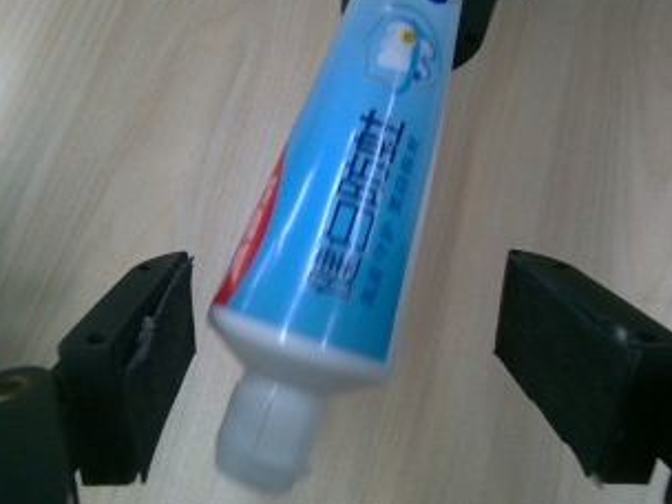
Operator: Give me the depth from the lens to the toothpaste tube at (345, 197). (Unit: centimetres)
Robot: Roughly 8 cm.
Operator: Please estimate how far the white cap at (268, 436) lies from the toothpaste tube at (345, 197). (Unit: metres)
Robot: Roughly 0.04 m.
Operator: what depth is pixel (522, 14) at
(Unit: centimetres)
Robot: About 19 cm from the camera.
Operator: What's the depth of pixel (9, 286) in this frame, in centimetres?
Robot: About 17 cm from the camera.
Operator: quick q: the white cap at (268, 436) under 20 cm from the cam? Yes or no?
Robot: yes
